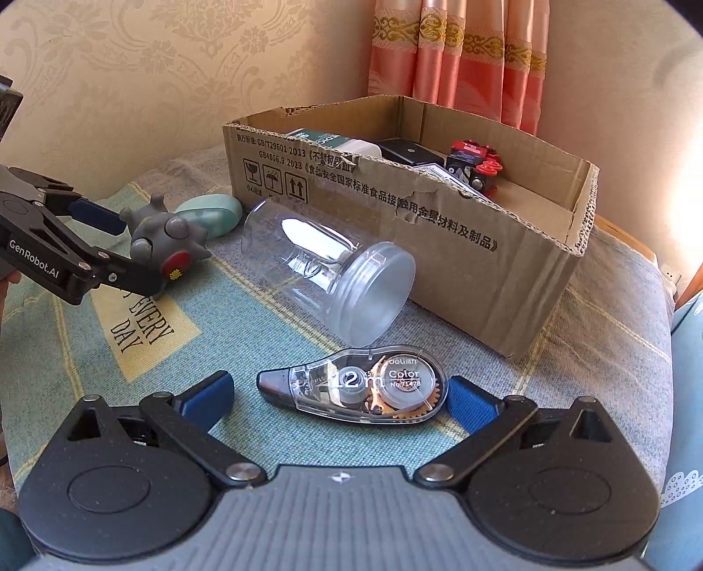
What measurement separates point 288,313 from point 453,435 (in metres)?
0.111

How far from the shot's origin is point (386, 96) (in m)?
0.333

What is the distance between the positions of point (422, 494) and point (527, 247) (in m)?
0.109

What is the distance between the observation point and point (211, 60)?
0.326 meters

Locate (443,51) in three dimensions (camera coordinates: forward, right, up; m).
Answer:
(0.405, 0.170, 0.412)

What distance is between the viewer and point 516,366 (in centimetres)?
16.1

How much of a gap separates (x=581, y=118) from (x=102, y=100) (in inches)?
43.34

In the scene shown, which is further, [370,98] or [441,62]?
[441,62]

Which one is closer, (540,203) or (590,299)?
(590,299)

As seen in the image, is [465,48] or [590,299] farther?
[465,48]

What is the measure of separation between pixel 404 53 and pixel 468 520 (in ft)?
1.982

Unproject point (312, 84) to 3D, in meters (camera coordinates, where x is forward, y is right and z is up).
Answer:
(0.469, -0.048, 0.369)

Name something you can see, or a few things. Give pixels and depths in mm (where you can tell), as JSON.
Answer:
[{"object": "green-and-white packet", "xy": [334, 141]}, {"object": "red toy vehicle", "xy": [477, 165], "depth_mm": 256}, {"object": "screw lid", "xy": [375, 294], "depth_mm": 144}, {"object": "open brown cardboard box", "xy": [440, 220], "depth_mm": 143}, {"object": "black flat case", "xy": [407, 152], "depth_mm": 316}]

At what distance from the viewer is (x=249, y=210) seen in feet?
0.834

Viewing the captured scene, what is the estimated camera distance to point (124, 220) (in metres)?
0.206

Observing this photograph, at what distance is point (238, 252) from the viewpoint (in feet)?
0.744

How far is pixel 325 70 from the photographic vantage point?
0.468 meters

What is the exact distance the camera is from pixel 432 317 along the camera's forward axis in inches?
7.19
